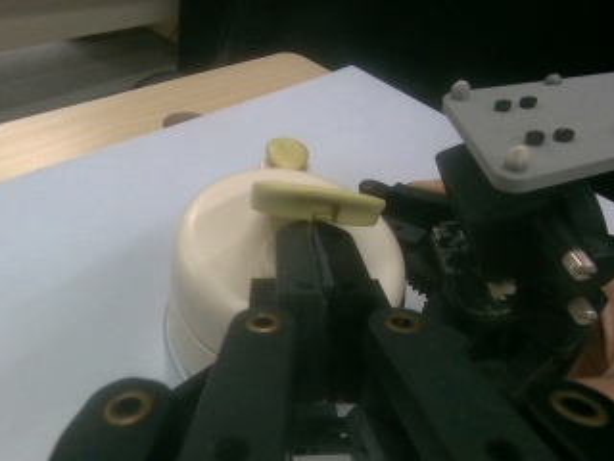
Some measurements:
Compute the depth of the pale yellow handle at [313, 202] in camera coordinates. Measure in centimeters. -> 10.2
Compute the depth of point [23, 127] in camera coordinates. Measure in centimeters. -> 34.8
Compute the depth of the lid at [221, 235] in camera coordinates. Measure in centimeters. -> 12.6
